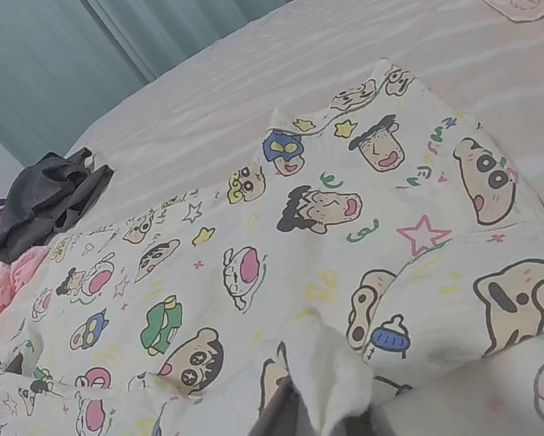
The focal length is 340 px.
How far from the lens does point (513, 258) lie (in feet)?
0.381

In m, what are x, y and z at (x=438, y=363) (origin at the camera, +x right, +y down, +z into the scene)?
(0.066, 0.060, 0.121)

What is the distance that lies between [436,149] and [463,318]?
0.111 metres

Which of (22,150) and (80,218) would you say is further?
(22,150)

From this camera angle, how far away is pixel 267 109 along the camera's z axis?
415 millimetres

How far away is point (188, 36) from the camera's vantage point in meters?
1.492

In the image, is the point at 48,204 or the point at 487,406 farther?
the point at 48,204

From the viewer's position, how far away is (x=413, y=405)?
4.73 inches

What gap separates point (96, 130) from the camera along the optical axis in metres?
1.350

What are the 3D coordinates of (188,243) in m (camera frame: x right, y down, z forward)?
(-0.075, 0.023, 0.303)

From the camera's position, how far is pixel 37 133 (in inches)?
84.21

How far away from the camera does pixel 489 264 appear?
12.2 centimetres

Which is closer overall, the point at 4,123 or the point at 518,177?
the point at 518,177

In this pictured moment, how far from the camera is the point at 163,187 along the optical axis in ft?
1.417

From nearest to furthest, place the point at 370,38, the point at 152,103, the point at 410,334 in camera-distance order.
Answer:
the point at 410,334 → the point at 370,38 → the point at 152,103

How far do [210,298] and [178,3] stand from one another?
5.262 ft

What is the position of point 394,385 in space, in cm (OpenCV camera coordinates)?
(5.0, 7.1, 12.8)

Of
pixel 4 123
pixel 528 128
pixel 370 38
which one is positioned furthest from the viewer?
pixel 4 123

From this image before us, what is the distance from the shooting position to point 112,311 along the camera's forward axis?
1.004 ft

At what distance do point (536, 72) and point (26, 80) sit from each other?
252.7 cm

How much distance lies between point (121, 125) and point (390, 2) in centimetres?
88.5

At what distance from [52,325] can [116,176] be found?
0.326 meters

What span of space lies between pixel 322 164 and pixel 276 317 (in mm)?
129
